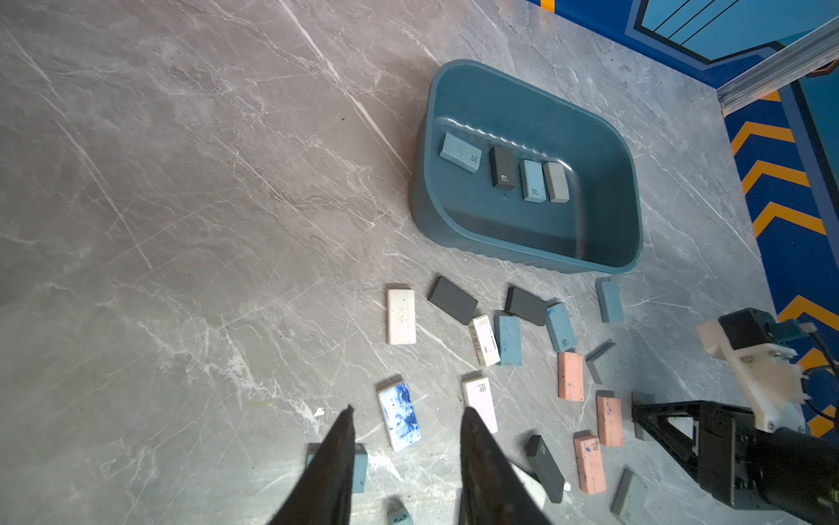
How far is the plain blue eraser @ (607, 288) displaced sideways from the gripper fingers? Tell me briefly. -> From here, 9.2 inches right.
How far is the light blue eraser @ (531, 168) displaced sideways from the gripper fingers? Tell me briefly. -> From here, 5.6 inches right.
How far is the dark teal tub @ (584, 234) displaced sideways from the gripper fingers? Tell me briefly. -> From here, 8.2 inches right.
Should the arm shift up or down, in the image from its camera, to be aimed at the light blue eraser @ (531, 168)? Tell me briefly. -> Go up to aim at the light blue eraser @ (531, 168).
